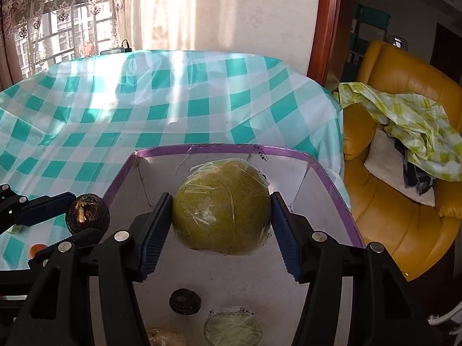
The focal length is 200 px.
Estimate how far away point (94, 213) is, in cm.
12.1
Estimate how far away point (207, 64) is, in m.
0.55
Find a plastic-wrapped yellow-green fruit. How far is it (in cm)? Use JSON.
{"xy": [221, 206], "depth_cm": 9.7}
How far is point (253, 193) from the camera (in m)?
0.10
